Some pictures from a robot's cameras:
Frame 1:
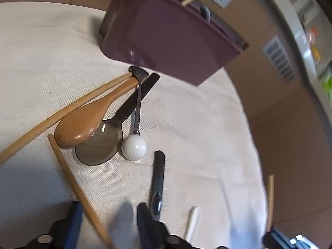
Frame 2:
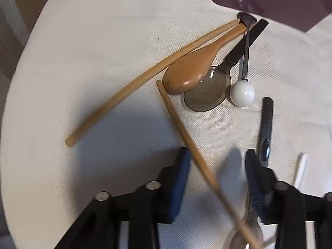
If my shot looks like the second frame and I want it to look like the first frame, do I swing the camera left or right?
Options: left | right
right

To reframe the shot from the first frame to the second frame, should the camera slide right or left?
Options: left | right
left

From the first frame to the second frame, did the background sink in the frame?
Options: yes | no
no

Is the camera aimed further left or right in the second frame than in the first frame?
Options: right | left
left

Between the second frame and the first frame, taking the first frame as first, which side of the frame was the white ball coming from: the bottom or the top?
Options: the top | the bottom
the bottom

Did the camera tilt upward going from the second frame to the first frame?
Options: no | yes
yes

